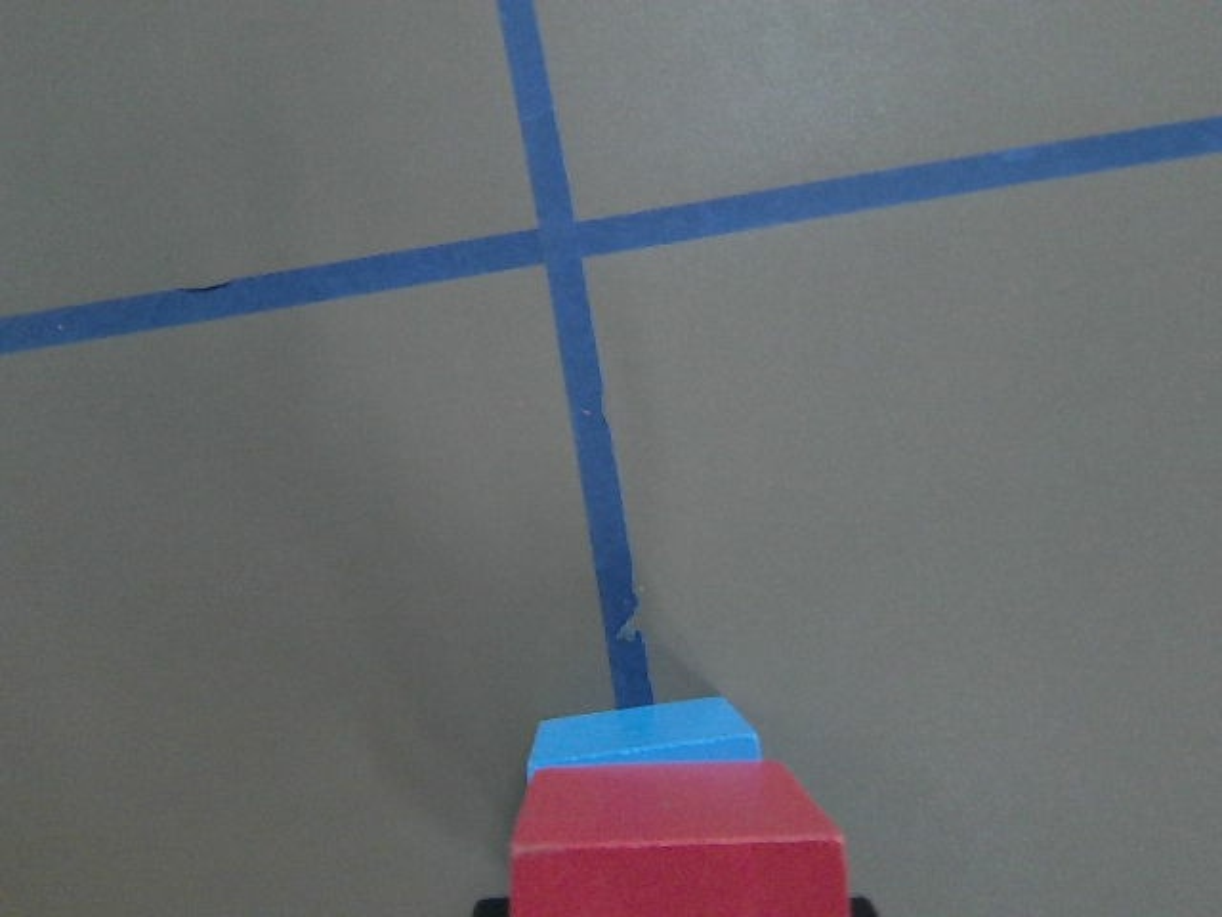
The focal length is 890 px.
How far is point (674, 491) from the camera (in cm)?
23.5
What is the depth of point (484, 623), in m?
0.23
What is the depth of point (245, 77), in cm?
24.4
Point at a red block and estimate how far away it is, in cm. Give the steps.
Pixel: (613, 839)
Edge pixels: (514, 839), (842, 839)
Apparent size = 842 - 514 = 328 px
True size: about 5.2 cm
Distance = focal length * true size / apparent size = 890 * 5.2 / 328 = 14.1 cm
